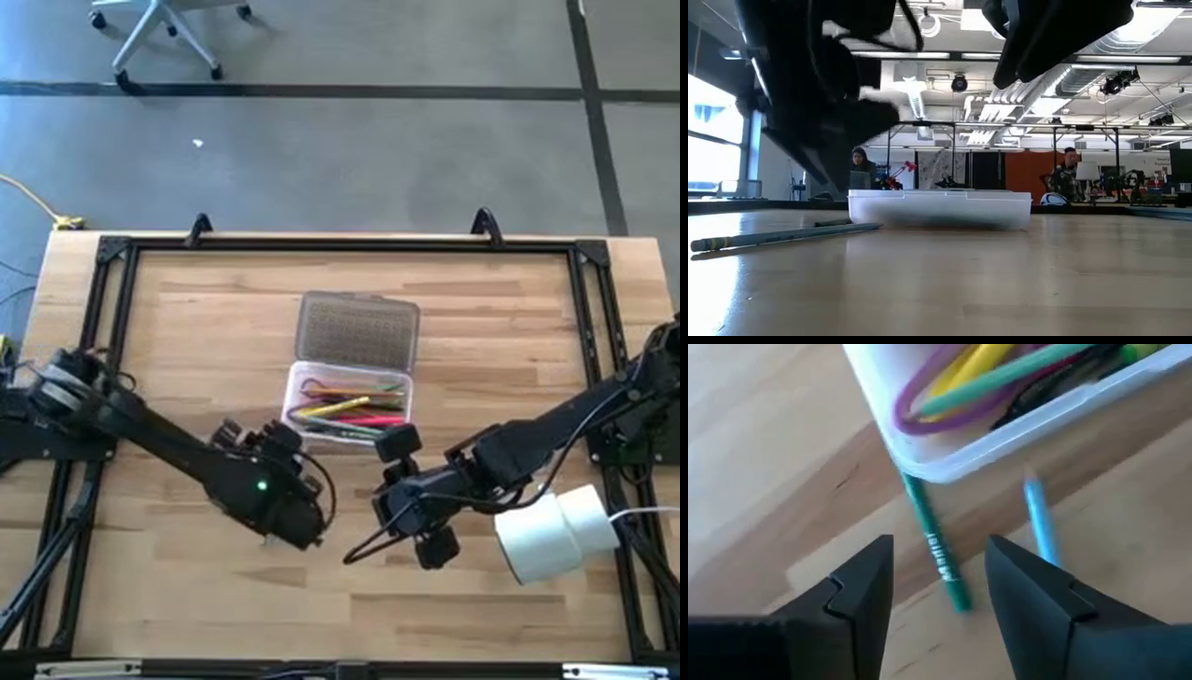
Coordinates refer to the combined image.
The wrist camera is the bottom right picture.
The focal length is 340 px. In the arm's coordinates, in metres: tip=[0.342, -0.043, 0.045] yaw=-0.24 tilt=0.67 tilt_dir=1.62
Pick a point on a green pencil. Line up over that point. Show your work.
Green pencil: pixel (935, 549)
Going straight down, the gripper lands at: (959, 564)
Gap right in the picture: about -0.011 m
Gap up in the picture: about 0.007 m
Picture right, in the arm's axes = (cos(yaw), sin(yaw)) = (cos(-0.24), sin(-0.24)) = (0.971, -0.238)
Picture up, in the arm's axes = (-sin(yaw), cos(yaw)) = (0.238, 0.971)
Move = gap right * picture right + gap up * picture up = -0.011 * (0.971, -0.238) + 0.007 * (0.238, 0.971) = (-0.009, 0.009) m
Target = tip + move = (0.342, -0.043) + (-0.009, 0.009) = (0.333, -0.034) m
Distance to move = sqrt((-0.009)^2 + 0.009^2) = 0.013 m
Already lined up (within 0.02 m)? 0.013 < 0.02, so yes
